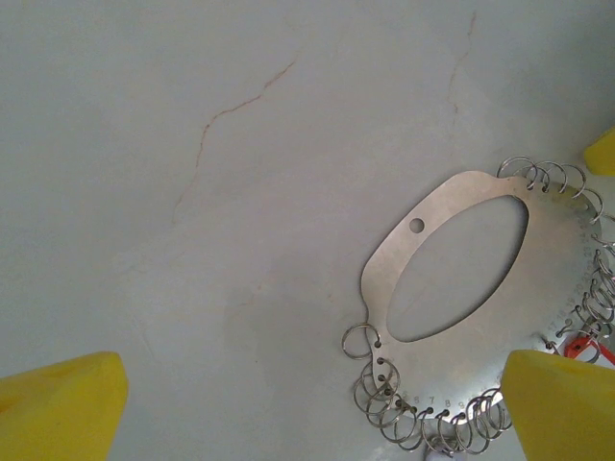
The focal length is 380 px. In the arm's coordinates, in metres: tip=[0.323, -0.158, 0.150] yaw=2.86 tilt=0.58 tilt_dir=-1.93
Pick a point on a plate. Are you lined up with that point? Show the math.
Plate: at (550, 257)
Spot straight below the gripper: (303, 317)
Offset right in the image ≈ 0.154 m
Offset up in the image ≈ 0.033 m
Image right, in the arm's axes = (cos(yaw), sin(yaw)) = (cos(2.86), sin(2.86)) = (-0.961, 0.278)
Image up, in the arm's axes = (-sin(yaw), cos(yaw)) = (-0.278, -0.961)
Move = offset right × image right + offset up × image up = 0.154 × (-0.961, 0.278) + 0.033 × (-0.278, -0.961) = (-0.157, 0.011) m
Target = tip + move = (0.323, -0.158) + (-0.157, 0.011) = (0.166, -0.147) m
Distance to move = √((-0.157)² + 0.011²) = 0.157 m
Lined up (within 0.02 m)? 0.157 ≥ 0.02, so no
